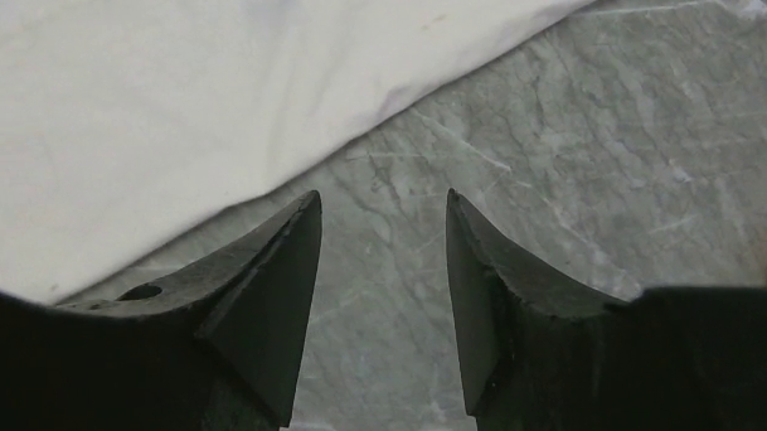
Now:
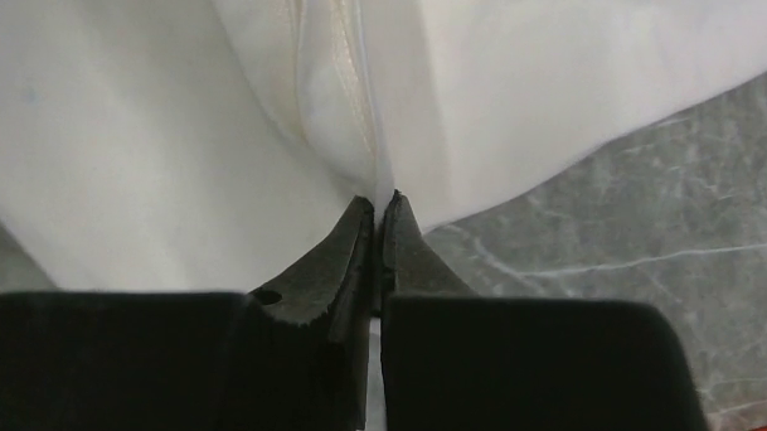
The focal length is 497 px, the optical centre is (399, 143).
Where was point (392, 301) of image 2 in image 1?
on the gripper
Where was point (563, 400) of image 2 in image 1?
on the gripper
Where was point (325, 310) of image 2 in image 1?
on the gripper
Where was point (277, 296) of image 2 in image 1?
on the gripper
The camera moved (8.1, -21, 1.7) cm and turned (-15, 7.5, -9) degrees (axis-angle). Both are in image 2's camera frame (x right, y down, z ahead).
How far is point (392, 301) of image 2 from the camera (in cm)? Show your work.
In image 1: it moves with the camera, so can't triangulate
Depth ≈ 3.5 cm
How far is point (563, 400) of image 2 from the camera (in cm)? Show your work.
In image 1: it moves with the camera, so can't triangulate
Depth ≈ 2.9 cm
